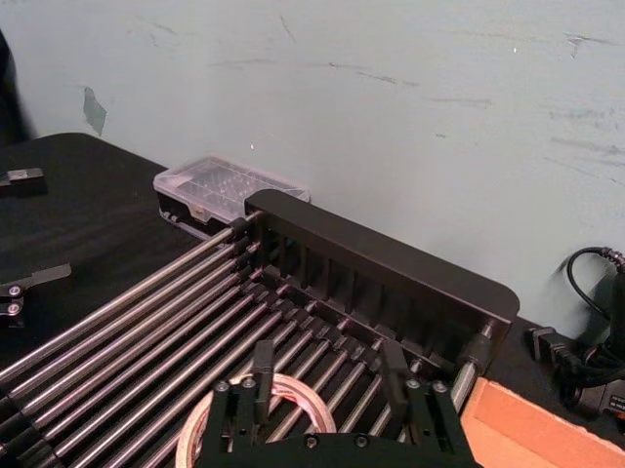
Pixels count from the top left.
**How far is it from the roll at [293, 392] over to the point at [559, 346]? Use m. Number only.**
0.195

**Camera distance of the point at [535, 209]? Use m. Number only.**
0.285

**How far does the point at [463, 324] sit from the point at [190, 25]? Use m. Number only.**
0.399

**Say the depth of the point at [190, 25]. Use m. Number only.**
0.409

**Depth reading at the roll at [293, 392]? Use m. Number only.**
0.251

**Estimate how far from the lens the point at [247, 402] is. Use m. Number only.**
0.149

